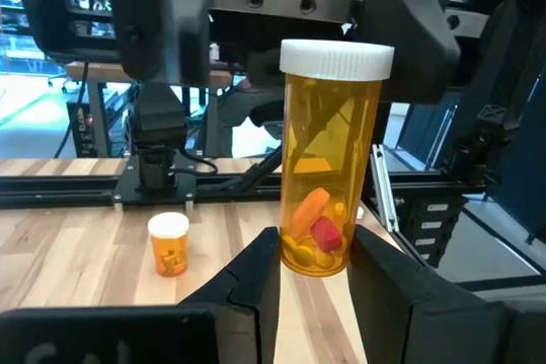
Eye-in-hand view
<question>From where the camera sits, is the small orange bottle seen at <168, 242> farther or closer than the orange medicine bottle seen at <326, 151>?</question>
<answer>farther</answer>
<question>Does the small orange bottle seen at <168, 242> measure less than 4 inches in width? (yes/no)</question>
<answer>yes</answer>
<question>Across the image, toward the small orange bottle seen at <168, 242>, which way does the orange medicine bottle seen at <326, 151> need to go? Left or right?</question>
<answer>left</answer>
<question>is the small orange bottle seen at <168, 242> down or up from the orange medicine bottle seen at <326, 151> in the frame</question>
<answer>down</answer>
